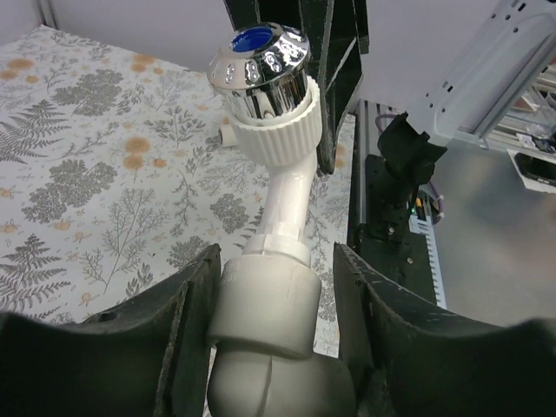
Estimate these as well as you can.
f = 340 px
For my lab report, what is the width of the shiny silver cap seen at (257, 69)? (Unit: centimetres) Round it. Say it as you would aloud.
three centimetres
